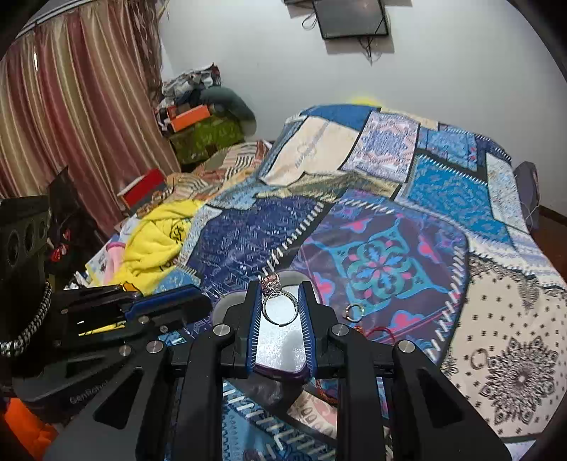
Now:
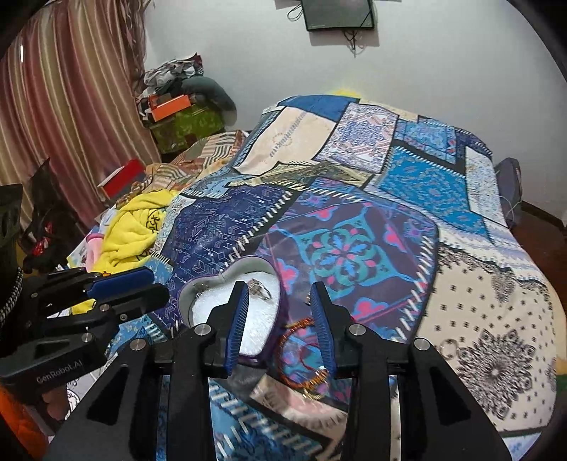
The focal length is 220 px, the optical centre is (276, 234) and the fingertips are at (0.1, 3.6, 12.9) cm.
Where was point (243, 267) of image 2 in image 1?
[278, 280]
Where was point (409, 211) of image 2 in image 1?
[439, 221]
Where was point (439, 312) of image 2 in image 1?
[471, 322]
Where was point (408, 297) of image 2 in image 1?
[442, 309]
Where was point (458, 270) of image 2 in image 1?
[488, 279]
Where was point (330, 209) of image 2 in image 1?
[364, 221]
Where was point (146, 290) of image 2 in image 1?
[188, 301]
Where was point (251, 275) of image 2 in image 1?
[287, 289]
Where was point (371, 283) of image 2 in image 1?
[407, 295]
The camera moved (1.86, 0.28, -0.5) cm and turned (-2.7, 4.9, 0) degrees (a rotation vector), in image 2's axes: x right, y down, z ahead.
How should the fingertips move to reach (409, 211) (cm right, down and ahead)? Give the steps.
In image 1: (439, 221)
Lens distortion: too large to triangulate
Estimated depth: about 26.2 cm
Right of the camera: about 18.4 cm
Down from the camera: about -3.3 cm
Offset = (right, down, depth) - fingertips = (18.4, -3.3, 26.2) - (0.1, 3.6, 12.9) = (18.3, -6.9, 13.3) cm
If I closed now, would that point be between the fingertips? no
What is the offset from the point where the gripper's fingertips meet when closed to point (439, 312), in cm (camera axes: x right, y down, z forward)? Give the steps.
In image 1: (471, 322)
Lens distortion: too large to triangulate
Estimated depth: about 16.7 cm
Right of the camera: about 16.5 cm
Down from the camera: about 7.9 cm
Offset = (right, down, depth) - fingertips = (16.5, 7.9, 16.7) - (0.1, 3.6, 12.9) = (16.4, 4.3, 3.8) cm
If I closed now, would that point be between the fingertips? no
